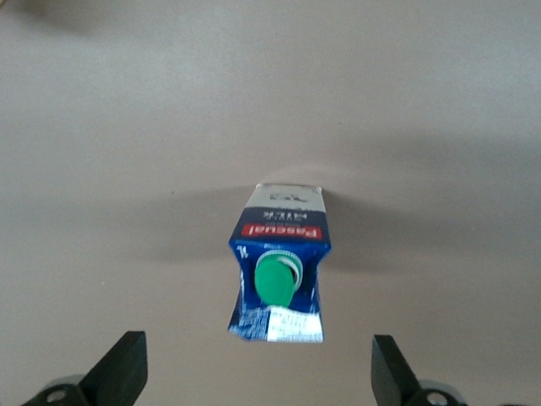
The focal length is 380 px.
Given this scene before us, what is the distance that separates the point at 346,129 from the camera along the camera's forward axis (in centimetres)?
42.5

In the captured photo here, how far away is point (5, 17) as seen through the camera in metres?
0.42

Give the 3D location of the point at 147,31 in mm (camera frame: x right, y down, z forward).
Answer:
(-130, -183, 414)

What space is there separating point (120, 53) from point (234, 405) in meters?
0.47

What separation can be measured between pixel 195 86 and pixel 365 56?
18.6cm

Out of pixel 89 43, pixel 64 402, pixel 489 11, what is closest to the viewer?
pixel 64 402

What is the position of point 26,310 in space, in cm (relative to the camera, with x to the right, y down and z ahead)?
(-32.3, 14.3, 51.1)

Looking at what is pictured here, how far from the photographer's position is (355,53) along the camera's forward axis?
0.41 meters

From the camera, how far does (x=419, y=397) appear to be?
0.10 m

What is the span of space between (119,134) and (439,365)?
0.49 meters

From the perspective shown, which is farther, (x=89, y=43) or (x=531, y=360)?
(x=531, y=360)

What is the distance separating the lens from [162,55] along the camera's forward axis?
42.0 centimetres

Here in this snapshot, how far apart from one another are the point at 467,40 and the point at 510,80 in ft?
0.21

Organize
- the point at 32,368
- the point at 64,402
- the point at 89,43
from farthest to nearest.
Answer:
the point at 32,368 > the point at 89,43 > the point at 64,402

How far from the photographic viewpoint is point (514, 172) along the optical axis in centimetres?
42.3

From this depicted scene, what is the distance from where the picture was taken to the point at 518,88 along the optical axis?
0.40 m

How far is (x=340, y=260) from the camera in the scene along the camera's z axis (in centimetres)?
46.3

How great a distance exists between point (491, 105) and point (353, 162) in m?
0.16

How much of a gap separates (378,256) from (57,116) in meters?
0.41

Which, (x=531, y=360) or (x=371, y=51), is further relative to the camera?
(x=531, y=360)

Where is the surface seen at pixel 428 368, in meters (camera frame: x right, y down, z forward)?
(0.210, 0.220, 0.493)

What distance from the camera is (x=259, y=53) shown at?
0.41 meters
